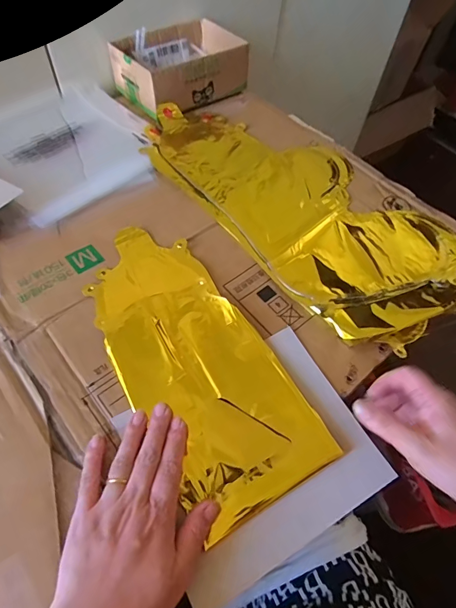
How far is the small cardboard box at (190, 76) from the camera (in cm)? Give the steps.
Edges: (114, 82), (249, 48)
Real size ≈ 22.9 cm
Apparent size = √((249 − 114)² + (82 − 48)²) = 139 px
Focal length ≈ 380 px
Distance from the camera = focal length × real size ÷ apparent size = 380 × 22.9 ÷ 139 = 62.6 cm
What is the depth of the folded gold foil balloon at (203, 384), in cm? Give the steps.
Edges: (115, 238), (292, 489)
Real size ≈ 30.4 cm
Apparent size = √((292 − 115)² + (489 − 238)²) = 307 px
Distance from the camera = focal length × real size ÷ apparent size = 380 × 30.4 ÷ 307 = 37.6 cm
